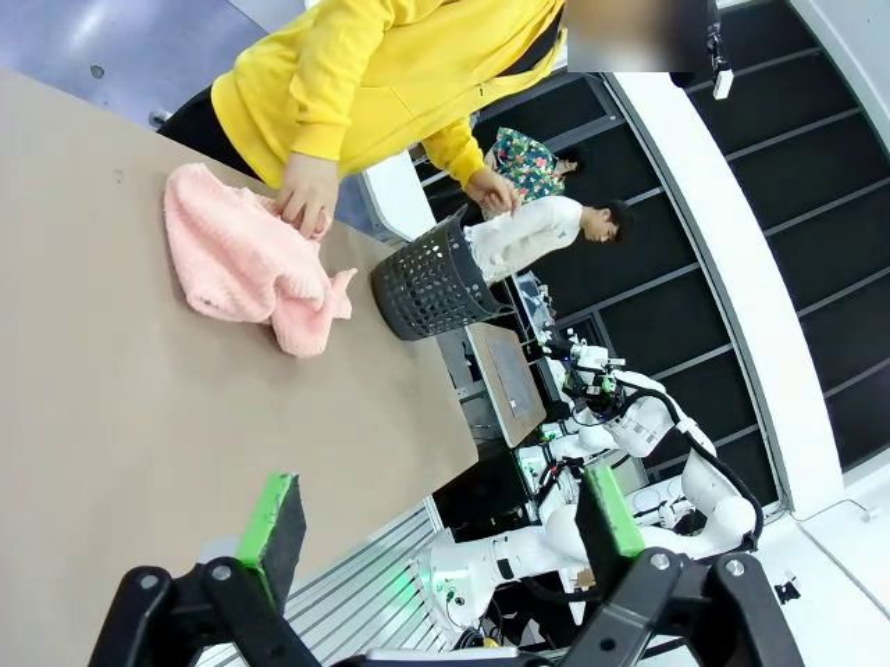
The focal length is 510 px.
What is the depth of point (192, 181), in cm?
54.7
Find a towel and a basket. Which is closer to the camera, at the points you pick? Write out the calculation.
Towel: pixel (245, 267), depth ≈ 57.9 cm
Basket: pixel (431, 291), depth ≈ 100.1 cm
Depths: 57.9 < 100.1
Closer to the camera: towel
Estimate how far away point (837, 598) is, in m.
2.39
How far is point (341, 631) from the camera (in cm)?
72.9
